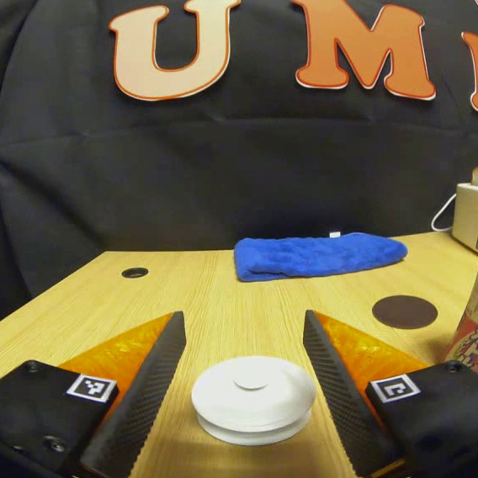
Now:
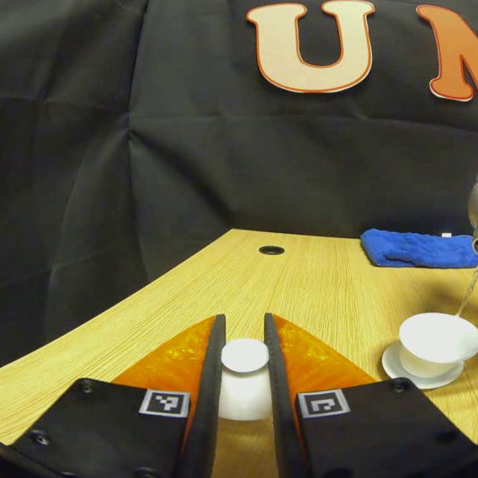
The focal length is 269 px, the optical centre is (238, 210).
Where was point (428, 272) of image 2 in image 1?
[303, 282]
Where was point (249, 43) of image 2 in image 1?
[108, 53]
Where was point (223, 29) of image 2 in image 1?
[87, 42]
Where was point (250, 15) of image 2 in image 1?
[112, 23]
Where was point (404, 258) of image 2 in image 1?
[272, 270]
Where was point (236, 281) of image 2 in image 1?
[87, 310]
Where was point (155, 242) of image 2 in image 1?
[36, 271]
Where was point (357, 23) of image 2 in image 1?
[218, 18]
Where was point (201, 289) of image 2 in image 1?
[50, 321]
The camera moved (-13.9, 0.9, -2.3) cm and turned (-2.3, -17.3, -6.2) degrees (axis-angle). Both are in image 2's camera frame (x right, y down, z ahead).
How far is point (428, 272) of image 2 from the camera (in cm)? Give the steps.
In image 1: (303, 282)
Lens distortion: too large to triangulate
Depth: about 41.6 cm
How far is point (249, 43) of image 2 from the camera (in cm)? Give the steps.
In image 1: (108, 53)
Lens distortion: too large to triangulate
Depth: about 55.8 cm
